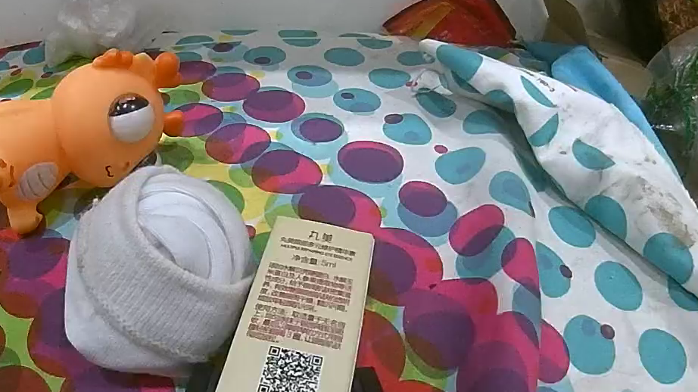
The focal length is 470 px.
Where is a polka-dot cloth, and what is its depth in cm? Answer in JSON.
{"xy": [550, 338], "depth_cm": 13.9}
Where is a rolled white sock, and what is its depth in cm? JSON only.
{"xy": [151, 272], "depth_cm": 10.3}
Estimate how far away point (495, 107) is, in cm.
21.6
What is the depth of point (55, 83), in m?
0.236
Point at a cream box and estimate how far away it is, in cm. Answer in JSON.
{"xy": [297, 334], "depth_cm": 10.8}
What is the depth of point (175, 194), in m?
0.113
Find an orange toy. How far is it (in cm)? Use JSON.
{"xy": [80, 140], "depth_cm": 14.5}
